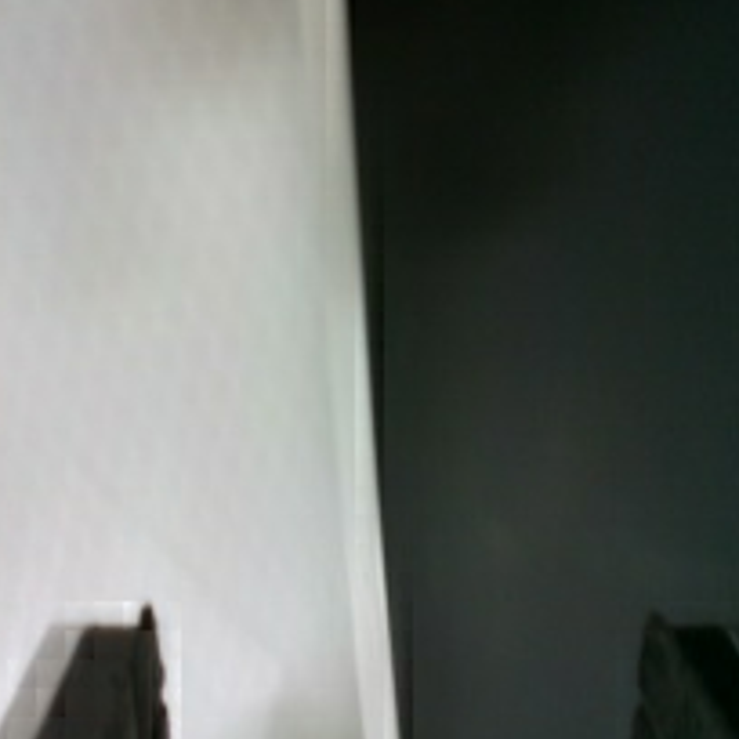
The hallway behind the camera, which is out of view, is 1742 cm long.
If you stretched a string from pixel [23, 367] straight to pixel [599, 74], how long would it be? In centimeters, please. In the real scene, pixel [23, 367] and pixel [599, 74] are separated by 12.3cm, point to point.
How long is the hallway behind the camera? 1742 cm
What's the camera depth reading for the point at pixel [566, 327]? In centimeters, please. Seen from the camera, the point at pixel [566, 327] lies at a depth of 12.7cm.
I'd like to know the distance between the point at pixel [566, 327] and pixel [440, 52]. In centimeters, please. Pixel [440, 52] lies at a distance from the point at pixel [566, 327] of about 4.4cm.
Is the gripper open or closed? The gripper is open.
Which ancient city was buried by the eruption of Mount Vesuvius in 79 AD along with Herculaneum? Pompeii was buried by that eruption along with Herculaneum.
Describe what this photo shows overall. The view is a blurry close-up split by a nearly vertical edge, with a plain pale surface on the left and a plain dark surface on the right. A dark gripper fingertip pokes in at each of the two bottom corners. No small separate objects can be made out.
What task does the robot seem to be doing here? Unclear; possibly approaching a surface's edge
